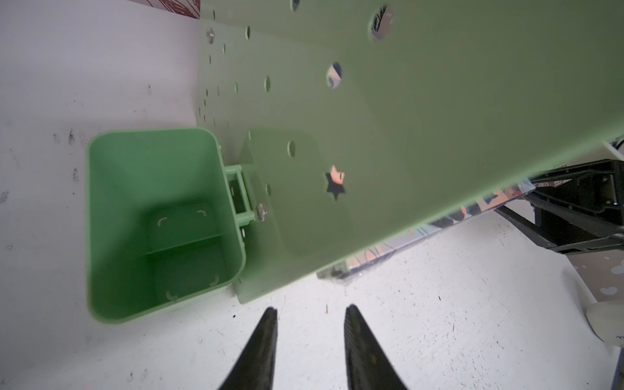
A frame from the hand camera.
(1) What's the fingertip-to-target distance if the target is the small green cup located at (101,202)?
Options: 9.7 inches | 4.5 inches
Solution: 4.5 inches
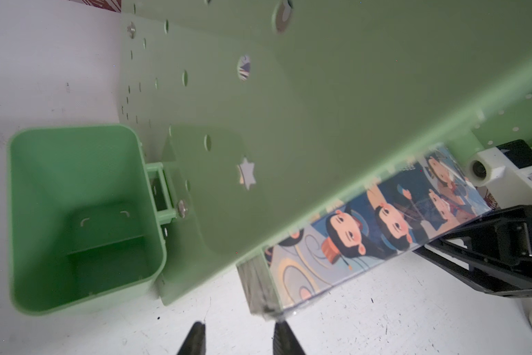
(2) What's the fingertip-to-target distance if the target is the green cup located at (78,214)?
Options: 3.4 inches | 6.9 inches
Solution: 6.9 inches
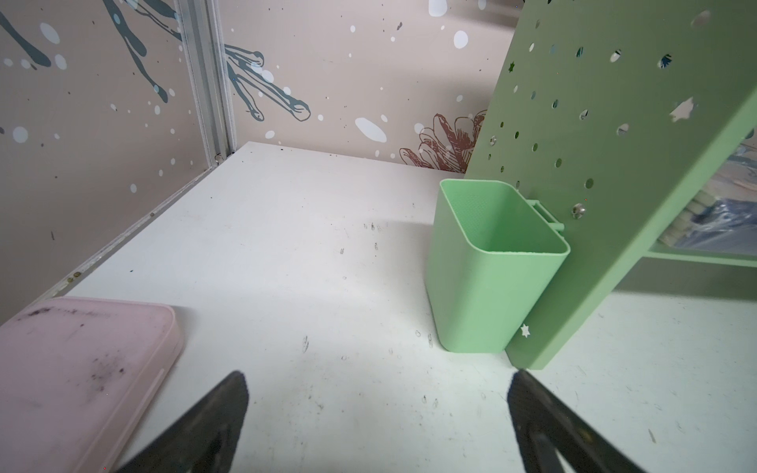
(3) What's the fingertip-to-target distance if the target is the pink flat case located at (74,369)?
Options: 3.6 inches | 11.5 inches | 6.5 inches
Solution: 6.5 inches
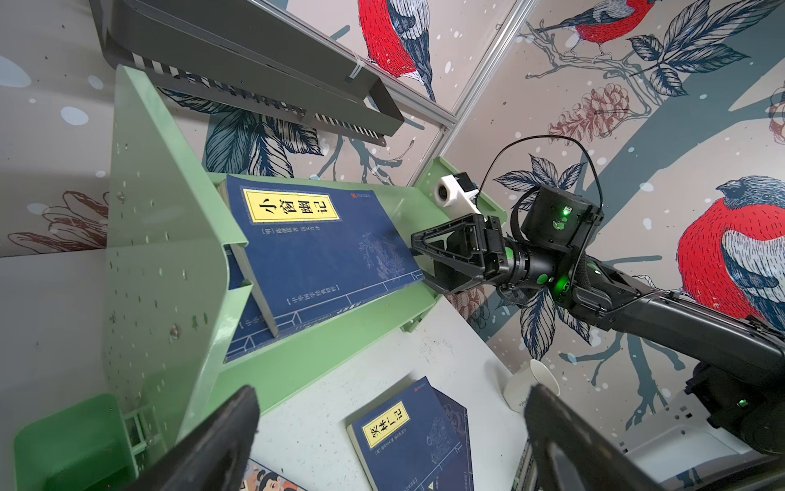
(4) What's the fingertip-to-target distance if the target is the yellow label located at (291,206)?
Options: 1.9 inches | 18.2 inches | 8.6 inches | 4.1 inches
Solution: 8.6 inches
